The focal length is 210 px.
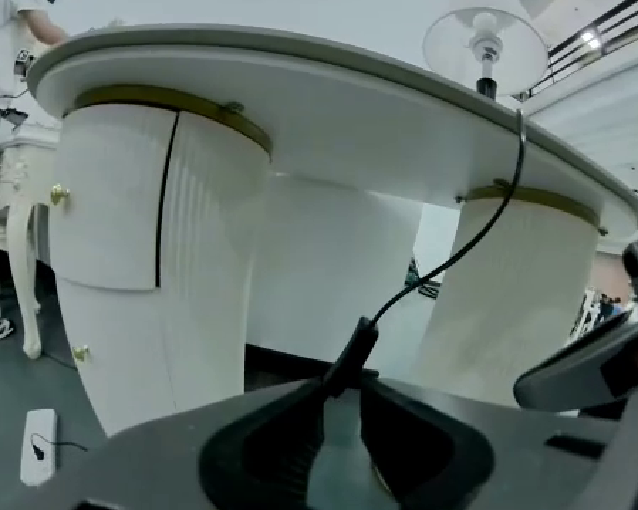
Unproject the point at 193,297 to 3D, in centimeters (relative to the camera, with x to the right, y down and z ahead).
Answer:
(-18.0, 5.9, 28.4)

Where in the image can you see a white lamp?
(489, 39)

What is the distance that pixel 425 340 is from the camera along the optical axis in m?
0.409

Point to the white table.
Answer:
(306,70)

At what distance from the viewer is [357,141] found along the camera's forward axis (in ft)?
1.009

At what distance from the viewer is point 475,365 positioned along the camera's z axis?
0.276m

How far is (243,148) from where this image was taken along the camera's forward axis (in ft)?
1.000

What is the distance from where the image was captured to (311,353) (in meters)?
0.740

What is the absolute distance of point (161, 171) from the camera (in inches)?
8.58

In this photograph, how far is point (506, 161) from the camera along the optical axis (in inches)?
8.09

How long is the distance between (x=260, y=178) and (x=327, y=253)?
14.68 inches

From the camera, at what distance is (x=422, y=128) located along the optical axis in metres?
0.215

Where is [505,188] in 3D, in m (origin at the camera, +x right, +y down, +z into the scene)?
(0.289, -0.112, 0.264)

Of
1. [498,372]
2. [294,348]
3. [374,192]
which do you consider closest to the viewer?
[498,372]

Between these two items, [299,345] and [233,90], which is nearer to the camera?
[233,90]

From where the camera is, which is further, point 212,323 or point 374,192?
point 374,192

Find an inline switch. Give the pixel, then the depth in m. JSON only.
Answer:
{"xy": [354, 351], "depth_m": 0.097}

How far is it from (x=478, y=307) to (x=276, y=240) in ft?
1.931

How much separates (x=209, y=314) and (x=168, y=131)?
25.9 centimetres

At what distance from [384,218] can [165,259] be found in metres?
0.600
